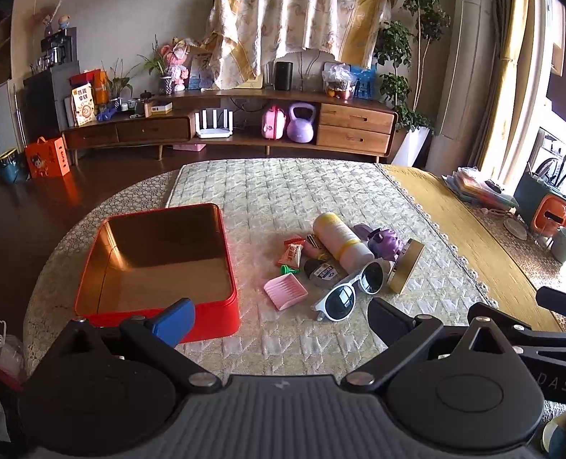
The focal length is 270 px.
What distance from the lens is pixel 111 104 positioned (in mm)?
1642

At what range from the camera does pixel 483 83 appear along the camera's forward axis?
4.024 feet

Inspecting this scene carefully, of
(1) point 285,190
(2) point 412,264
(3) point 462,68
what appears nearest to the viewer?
(2) point 412,264

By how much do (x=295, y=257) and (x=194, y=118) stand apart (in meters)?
1.60

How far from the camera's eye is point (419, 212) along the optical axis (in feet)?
1.72

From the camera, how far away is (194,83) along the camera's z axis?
1.67 m

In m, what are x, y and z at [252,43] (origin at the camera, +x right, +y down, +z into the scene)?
(-0.196, -1.212, 1.445)

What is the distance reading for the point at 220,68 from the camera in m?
1.54

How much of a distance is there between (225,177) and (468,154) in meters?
1.81

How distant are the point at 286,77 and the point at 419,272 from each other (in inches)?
66.42

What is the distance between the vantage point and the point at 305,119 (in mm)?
1633

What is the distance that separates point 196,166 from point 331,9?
5.038 feet

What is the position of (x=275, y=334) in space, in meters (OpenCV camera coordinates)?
(-0.009, 0.118, 0.288)

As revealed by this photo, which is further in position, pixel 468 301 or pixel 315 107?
pixel 315 107

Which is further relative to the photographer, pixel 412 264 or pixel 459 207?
pixel 459 207

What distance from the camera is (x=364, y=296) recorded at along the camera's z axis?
1.110ft

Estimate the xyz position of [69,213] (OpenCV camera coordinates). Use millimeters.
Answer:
(-1279, -105, 1241)

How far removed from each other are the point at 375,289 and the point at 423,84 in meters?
1.85

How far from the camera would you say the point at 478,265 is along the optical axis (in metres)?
0.40

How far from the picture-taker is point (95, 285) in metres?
0.28

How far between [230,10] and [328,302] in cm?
182.7

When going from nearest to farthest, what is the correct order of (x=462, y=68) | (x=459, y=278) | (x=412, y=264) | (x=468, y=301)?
(x=412, y=264) → (x=468, y=301) → (x=459, y=278) → (x=462, y=68)
